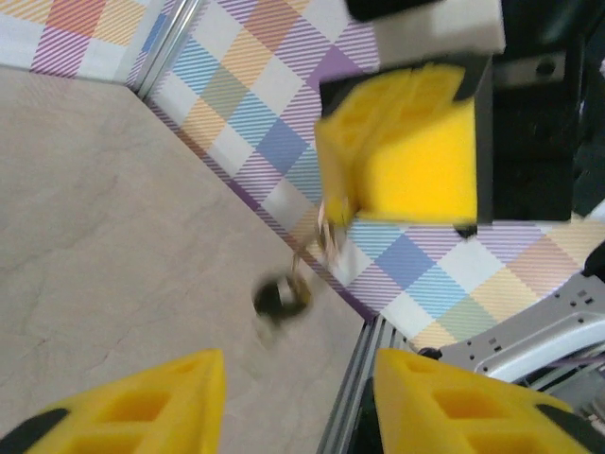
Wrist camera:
Depth of the spot at pixel <478, 269> from the viewer?
Answer: Around 28.3in.
Is it the case that the spot at pixel <150, 139> lies farther from the camera than the spot at pixel <195, 333>? Yes or no?
Answer: yes
Could you check if the spot at pixel <575, 29> is closer to the camera than 10in? Yes or no?
Answer: yes
